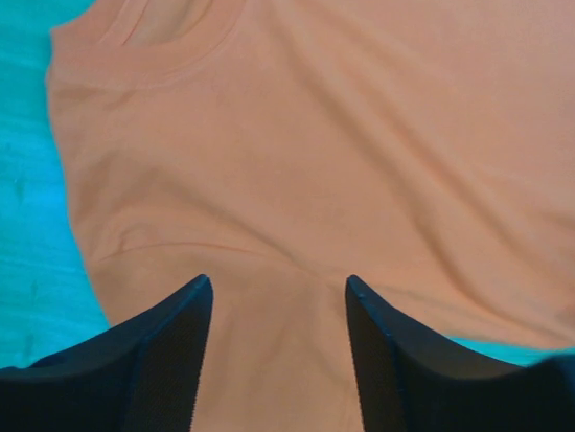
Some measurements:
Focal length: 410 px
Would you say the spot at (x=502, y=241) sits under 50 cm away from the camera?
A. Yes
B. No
A
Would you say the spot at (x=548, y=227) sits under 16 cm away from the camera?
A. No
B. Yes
A
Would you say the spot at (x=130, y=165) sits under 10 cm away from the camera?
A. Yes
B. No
B
